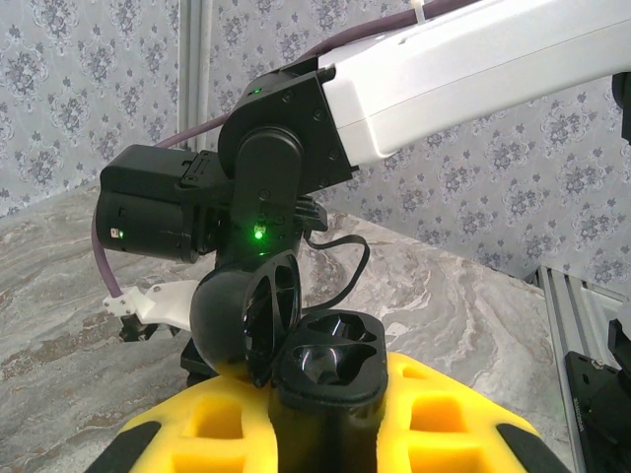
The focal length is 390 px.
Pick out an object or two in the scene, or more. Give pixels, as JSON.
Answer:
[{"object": "case lid", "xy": [248, 313]}, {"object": "charging case", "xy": [330, 367]}]

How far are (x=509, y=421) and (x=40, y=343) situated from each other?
0.425 metres

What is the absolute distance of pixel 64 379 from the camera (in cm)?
34.0

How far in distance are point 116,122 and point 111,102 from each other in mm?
36

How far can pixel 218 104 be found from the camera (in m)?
0.791

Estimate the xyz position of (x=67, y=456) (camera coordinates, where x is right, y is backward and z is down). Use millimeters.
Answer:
(-187, -292, 168)

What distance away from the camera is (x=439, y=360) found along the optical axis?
1.479 ft

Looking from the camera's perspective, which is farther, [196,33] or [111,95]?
[196,33]

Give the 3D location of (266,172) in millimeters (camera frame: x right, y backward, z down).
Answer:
(-23, -188, -31)

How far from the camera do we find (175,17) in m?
0.678

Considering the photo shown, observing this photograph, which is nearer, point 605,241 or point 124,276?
point 124,276

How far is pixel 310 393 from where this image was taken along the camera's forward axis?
0.211ft

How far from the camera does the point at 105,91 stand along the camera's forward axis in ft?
1.976

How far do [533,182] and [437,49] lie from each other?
557 mm

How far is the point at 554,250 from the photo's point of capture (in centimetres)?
66.7

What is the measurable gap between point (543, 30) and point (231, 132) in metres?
0.146

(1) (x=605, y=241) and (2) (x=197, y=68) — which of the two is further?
(2) (x=197, y=68)

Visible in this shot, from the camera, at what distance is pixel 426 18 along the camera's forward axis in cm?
17.9
